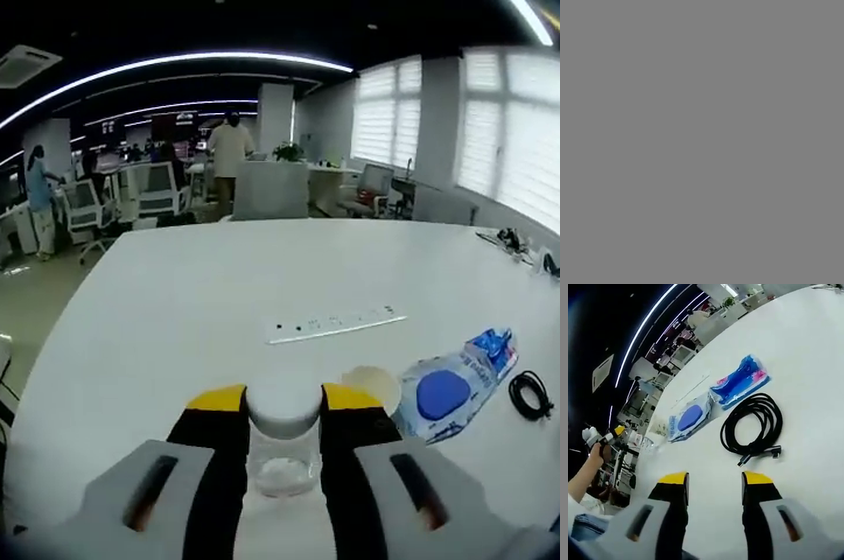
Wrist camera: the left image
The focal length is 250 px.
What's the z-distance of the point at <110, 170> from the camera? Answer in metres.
2.25 m
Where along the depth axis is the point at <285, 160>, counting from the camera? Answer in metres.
3.24 m
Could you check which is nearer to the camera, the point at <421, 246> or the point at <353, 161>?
the point at <421, 246>
